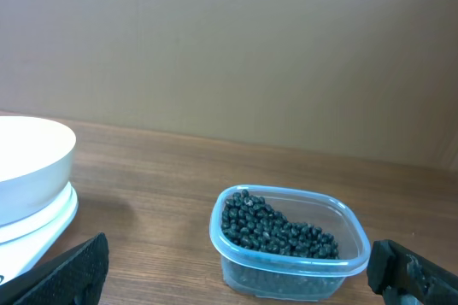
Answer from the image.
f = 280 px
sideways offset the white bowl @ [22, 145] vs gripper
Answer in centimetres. Left 28.9 cm
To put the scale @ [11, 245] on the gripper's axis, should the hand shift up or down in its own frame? Down
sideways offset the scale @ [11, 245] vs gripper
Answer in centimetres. Left 23.1 cm
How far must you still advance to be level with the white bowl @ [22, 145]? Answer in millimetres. Roughly 253 mm
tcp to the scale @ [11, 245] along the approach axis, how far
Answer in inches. Roughly 5.3 in
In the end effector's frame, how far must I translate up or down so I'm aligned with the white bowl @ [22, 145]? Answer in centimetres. Down 7.1 cm
